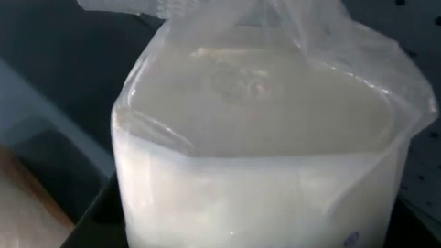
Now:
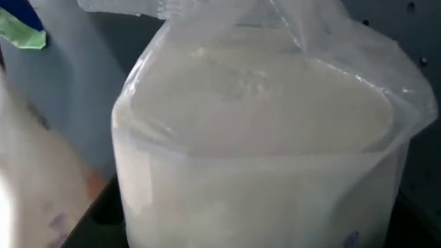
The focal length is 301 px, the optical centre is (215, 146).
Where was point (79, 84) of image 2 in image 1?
out of view
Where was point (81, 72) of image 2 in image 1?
out of view
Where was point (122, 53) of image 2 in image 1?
out of view
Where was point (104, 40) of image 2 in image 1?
out of view
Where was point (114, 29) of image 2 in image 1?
out of view
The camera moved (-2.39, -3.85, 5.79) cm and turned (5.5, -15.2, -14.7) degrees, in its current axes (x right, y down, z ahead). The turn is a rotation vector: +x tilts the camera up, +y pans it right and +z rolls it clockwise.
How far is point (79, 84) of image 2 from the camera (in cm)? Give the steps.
Same point in image 1: out of view, so can't triangulate
Estimated depth: about 36.8 cm
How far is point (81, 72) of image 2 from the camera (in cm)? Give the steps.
Same point in image 1: out of view, so can't triangulate
Estimated depth: about 38.1 cm
